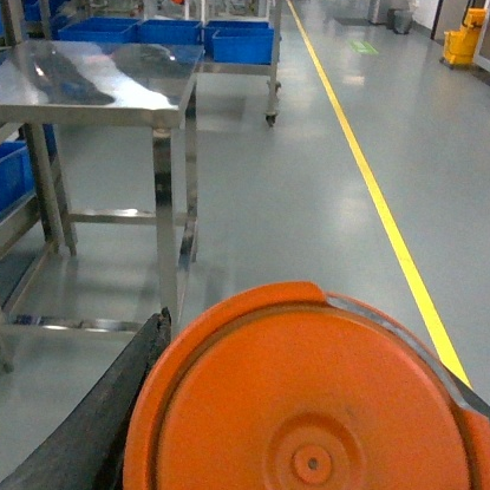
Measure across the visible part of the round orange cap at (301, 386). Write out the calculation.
Actual span ≈ 4.4 cm
Edge pixels: (143, 386), (453, 386)
Span in pixels = 453 - 143 = 310 px
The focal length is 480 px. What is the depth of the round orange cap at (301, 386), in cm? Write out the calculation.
Distance from the camera = focal length * actual span / span in pixels = 480 * 4.4 / 310 = 6.8 cm
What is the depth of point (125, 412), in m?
0.07
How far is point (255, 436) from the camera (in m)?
0.06
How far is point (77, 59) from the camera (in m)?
1.25
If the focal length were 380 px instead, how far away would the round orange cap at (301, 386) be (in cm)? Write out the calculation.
Distance from the camera = focal length * actual span / span in pixels = 380 * 4.4 / 310 = 5.4 cm
